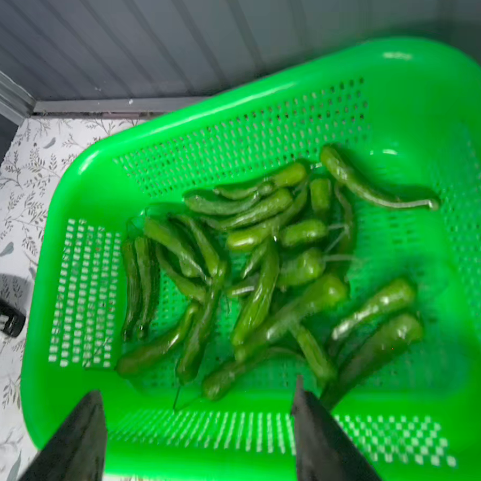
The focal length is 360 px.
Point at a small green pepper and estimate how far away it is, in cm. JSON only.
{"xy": [139, 361], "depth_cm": 34.9}
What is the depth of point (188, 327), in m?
0.342
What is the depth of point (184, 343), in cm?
34.7
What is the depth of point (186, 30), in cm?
39.2
